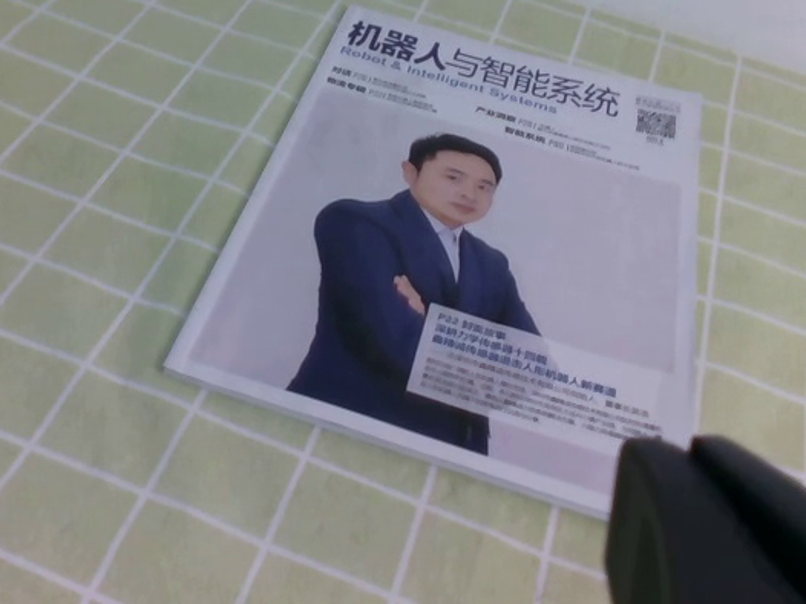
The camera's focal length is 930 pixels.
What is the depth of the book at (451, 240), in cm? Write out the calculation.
True span: about 21.3 cm
Opposite edges: (260, 178), (695, 321)
Span in the image = sqrt((695 - 260)^2 + (321 - 178)^2) = 458 px
Depth = focal length * true span / span in the image = 930 * 21.3 / 458 = 43.3 cm
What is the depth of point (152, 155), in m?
0.46
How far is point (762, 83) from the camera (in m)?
0.55
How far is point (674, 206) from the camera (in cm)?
47.5
